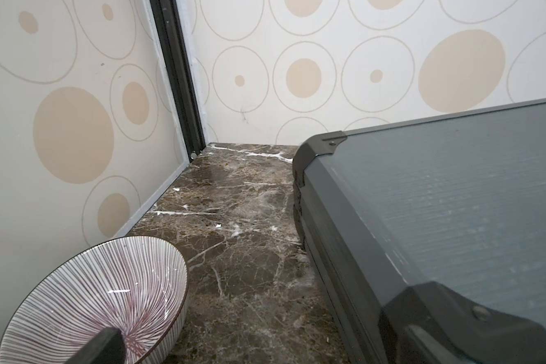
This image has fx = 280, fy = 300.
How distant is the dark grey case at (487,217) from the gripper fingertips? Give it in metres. ~0.142 m
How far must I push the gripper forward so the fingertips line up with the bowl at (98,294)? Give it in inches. ~4.1 in
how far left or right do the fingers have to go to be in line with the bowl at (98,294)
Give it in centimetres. 13.3 cm to the left
